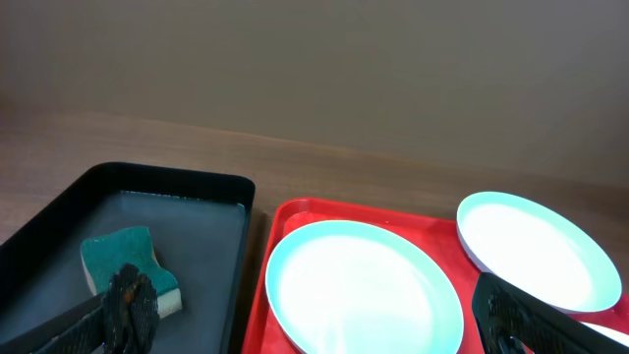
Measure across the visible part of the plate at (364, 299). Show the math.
Real size ≈ 18.1 cm
Opposite edges: (266, 287), (452, 287)
Size in the image = 452 - 266 = 186 px
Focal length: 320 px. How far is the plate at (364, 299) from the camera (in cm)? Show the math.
Distance = focal length · real size / size in the image = 320 · 18.1 / 186 = 31.1 cm
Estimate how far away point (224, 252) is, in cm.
32.9
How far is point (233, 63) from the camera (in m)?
0.534
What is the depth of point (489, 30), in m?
0.529
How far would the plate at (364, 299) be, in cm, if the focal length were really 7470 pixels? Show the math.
Distance = focal length · real size / size in the image = 7470 · 18.1 / 186 = 726.9 cm
